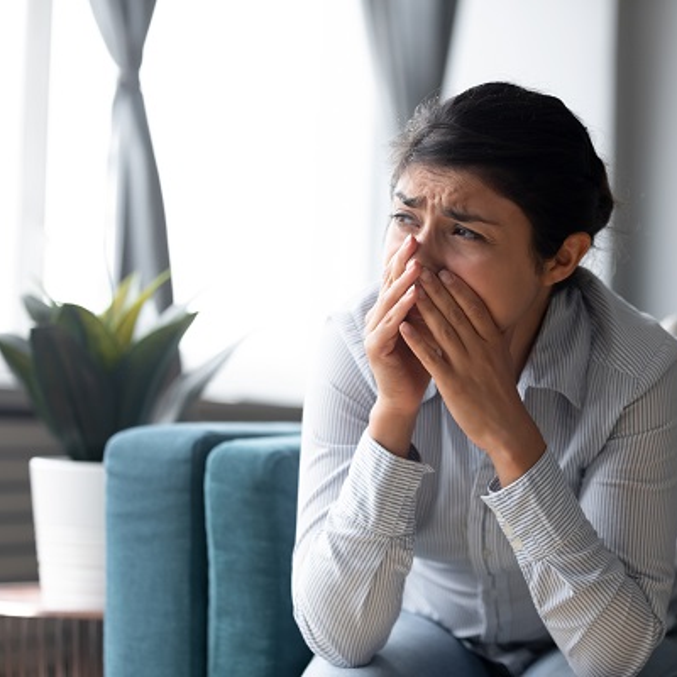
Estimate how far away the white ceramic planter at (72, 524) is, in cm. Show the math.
Opposite edges: (66, 458), (68, 610)
Real span: about 22.7 cm
Apparent span = sqrt((68 - 66)^2 + (610 - 458)^2) = 152 px
Focal length: about 1250 px
Depth = focal length * real span / apparent span = 1250 * 22.7 / 152 = 186.7 cm
